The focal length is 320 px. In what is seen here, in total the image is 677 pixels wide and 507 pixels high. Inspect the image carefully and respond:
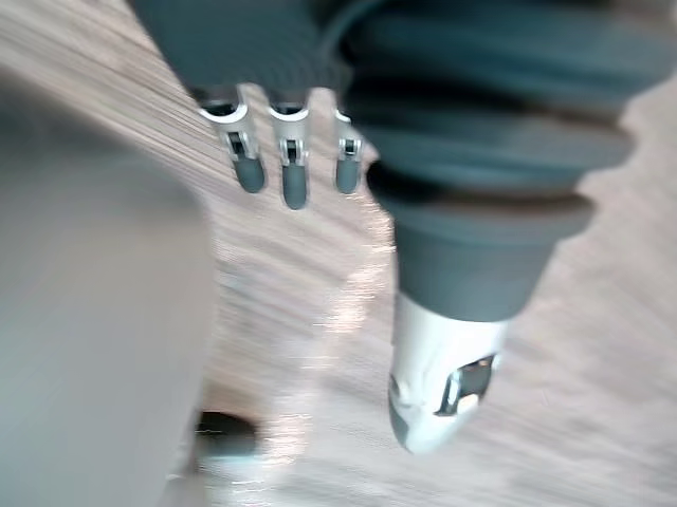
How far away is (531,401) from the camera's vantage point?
769 millimetres

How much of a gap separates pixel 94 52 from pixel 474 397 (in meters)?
0.616

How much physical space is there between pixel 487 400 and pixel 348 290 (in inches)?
16.98

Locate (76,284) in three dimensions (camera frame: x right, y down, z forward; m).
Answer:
(-0.123, 0.010, 0.147)

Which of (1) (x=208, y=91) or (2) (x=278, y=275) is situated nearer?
(1) (x=208, y=91)

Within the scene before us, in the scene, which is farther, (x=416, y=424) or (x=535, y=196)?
(x=416, y=424)

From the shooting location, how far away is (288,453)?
1.893ft

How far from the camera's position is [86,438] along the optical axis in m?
0.141

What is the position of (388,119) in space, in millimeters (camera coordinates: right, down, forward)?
(7, -25, 56)

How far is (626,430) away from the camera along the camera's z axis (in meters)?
0.884

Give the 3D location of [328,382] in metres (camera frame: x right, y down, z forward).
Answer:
(-0.033, 0.221, 0.585)

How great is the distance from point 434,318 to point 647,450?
1310mm

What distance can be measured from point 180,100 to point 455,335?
1.823ft

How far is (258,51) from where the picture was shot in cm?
6.3

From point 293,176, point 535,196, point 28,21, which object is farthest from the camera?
point 28,21

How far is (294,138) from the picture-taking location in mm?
178

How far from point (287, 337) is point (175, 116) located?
386mm

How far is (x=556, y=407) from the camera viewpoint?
797 mm

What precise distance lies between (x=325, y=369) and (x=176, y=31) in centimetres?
57.2

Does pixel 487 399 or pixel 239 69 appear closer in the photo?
pixel 239 69

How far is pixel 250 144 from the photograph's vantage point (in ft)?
0.545

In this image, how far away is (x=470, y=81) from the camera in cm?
4.8

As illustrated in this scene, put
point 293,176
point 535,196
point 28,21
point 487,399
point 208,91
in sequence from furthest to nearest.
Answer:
point 487,399, point 28,21, point 293,176, point 208,91, point 535,196
